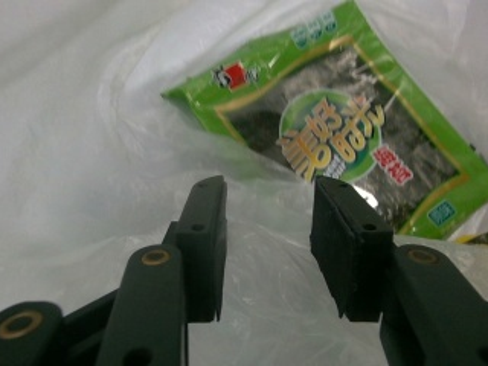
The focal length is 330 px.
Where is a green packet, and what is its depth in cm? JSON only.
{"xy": [313, 95], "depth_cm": 16.4}
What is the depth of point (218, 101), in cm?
15.7
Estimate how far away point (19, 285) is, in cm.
14.9
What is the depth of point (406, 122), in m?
0.161
